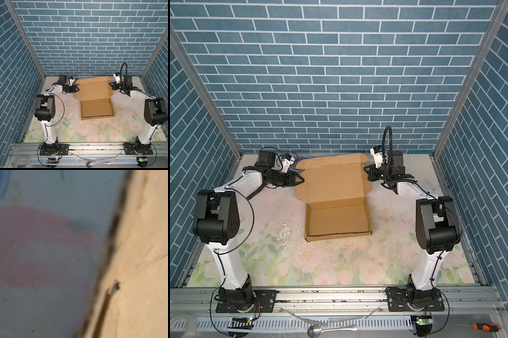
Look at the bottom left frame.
### Checking: how far is the surface at (57, 191) from my camera right now?
(A) 42 centimetres
(B) 15 centimetres
(C) 72 centimetres
(D) 25 centimetres
(D) 25 centimetres

### Checking: how far is the surface at (64, 279) from my camera right now?
(A) 44 centimetres
(B) 11 centimetres
(C) 6 centimetres
(D) 22 centimetres
(D) 22 centimetres

### Checking: how far is the surface at (33, 228) from my camera right now?
(A) 22 centimetres
(B) 10 centimetres
(C) 15 centimetres
(A) 22 centimetres

